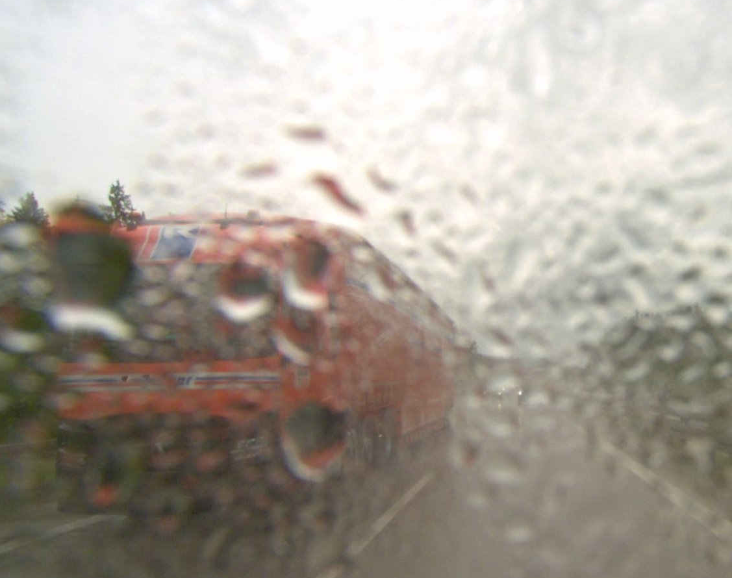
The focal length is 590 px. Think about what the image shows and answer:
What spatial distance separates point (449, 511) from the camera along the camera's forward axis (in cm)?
731

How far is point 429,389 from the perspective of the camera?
16.3m

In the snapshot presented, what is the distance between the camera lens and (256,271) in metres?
7.17

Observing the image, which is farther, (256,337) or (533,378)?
(533,378)

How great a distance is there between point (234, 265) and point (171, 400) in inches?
62.6

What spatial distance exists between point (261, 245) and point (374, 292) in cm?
350

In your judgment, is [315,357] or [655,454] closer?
[315,357]

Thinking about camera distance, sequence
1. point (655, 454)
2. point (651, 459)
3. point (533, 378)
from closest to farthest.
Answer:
1. point (651, 459)
2. point (655, 454)
3. point (533, 378)

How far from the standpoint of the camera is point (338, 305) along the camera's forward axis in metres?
8.93

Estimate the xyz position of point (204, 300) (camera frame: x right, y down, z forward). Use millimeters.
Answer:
(-1679, 176, 7309)

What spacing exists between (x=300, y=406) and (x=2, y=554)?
11.1 ft

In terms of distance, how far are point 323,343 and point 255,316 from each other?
36.1 inches

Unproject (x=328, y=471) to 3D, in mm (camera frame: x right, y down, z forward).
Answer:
(-472, 2456, 8112)

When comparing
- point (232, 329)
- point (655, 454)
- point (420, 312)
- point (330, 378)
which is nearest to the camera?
point (330, 378)

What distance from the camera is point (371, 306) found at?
10.2 m

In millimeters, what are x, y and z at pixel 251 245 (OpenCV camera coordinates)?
(-1170, -447, 7346)

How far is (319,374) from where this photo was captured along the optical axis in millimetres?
7997

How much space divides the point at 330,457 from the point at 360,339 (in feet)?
7.99

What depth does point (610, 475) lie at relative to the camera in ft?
29.8

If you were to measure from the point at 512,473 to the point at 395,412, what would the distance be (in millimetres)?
2442

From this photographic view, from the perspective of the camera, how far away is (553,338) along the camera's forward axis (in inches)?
127

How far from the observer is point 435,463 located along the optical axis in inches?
448

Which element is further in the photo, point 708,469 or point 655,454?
point 655,454
